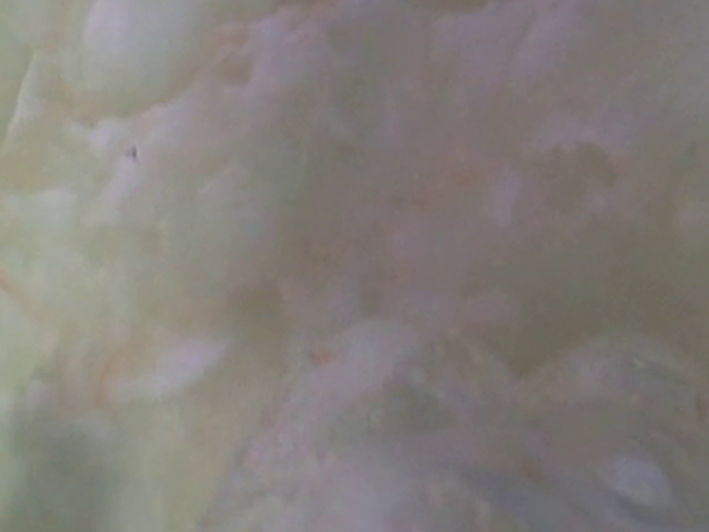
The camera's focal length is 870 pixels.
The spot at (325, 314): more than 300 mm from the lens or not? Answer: no
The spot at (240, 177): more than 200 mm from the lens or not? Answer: no
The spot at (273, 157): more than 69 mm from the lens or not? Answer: yes
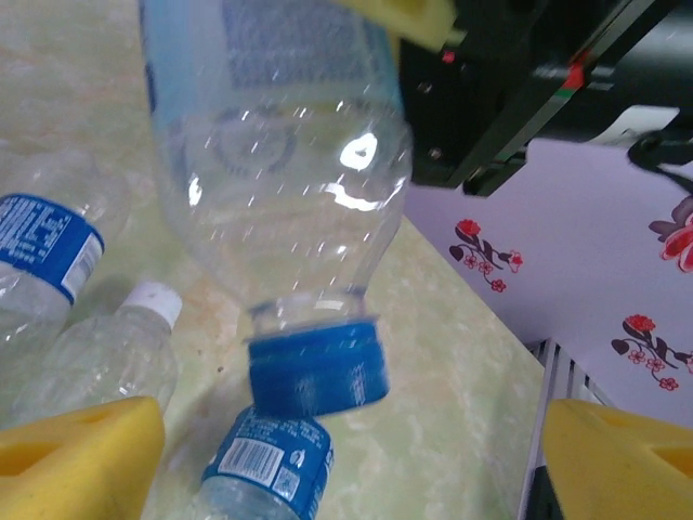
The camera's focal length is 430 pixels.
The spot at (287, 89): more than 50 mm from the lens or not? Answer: yes
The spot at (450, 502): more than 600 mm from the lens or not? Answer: no
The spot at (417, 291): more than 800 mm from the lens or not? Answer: no
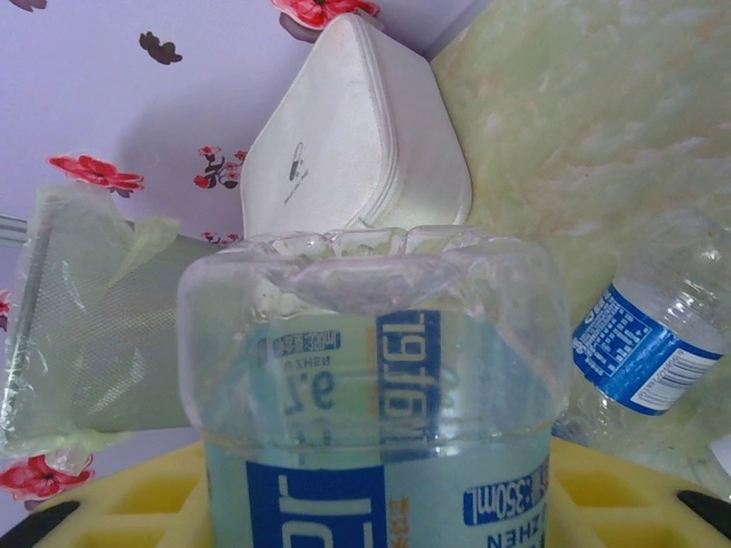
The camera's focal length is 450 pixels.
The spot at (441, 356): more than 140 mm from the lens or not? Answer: no
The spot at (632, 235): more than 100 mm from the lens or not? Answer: yes
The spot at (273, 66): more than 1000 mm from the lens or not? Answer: no
